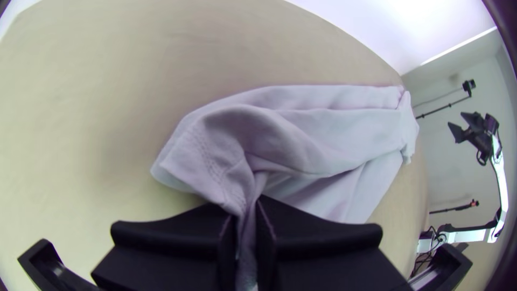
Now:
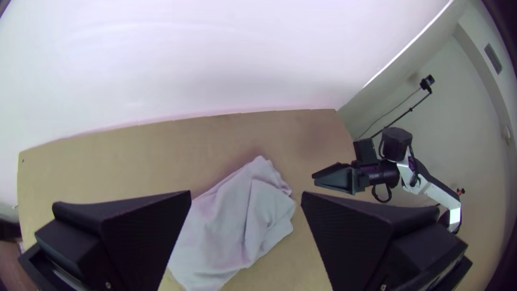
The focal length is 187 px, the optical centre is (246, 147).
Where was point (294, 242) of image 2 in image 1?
[395, 195]
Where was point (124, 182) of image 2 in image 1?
[206, 31]
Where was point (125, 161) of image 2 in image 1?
[212, 7]
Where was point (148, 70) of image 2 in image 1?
out of view
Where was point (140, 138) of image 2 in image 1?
out of view
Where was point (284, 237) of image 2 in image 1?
[390, 186]
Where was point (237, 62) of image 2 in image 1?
out of view
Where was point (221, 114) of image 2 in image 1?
[327, 20]
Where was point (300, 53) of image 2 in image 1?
out of view
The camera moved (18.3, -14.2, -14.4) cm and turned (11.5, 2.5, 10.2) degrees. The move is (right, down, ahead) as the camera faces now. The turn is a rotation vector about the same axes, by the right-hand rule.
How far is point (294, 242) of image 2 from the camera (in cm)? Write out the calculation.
Same point in image 1: (395, 195)
Lens distortion: too large to triangulate
Depth ≈ 41.3 cm
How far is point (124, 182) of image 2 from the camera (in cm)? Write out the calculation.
Same point in image 1: (206, 31)
Lens distortion: too large to triangulate
Depth ≈ 31.2 cm
